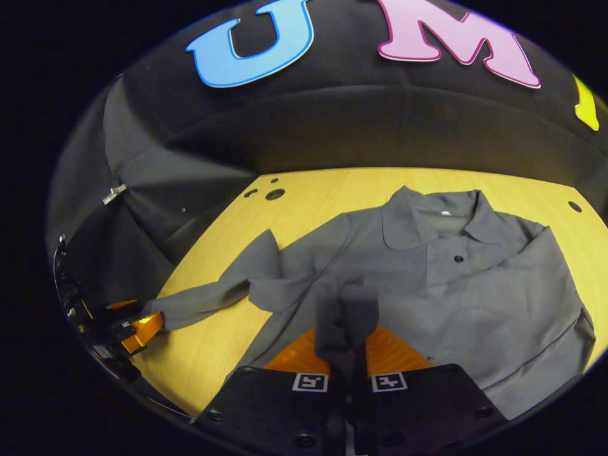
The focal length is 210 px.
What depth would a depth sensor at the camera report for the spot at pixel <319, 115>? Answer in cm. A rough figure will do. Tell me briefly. 39 cm, roughly.
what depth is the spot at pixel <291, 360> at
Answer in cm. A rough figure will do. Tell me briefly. 8 cm.
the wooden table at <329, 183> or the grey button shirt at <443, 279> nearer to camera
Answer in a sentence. The nearer one is the grey button shirt.
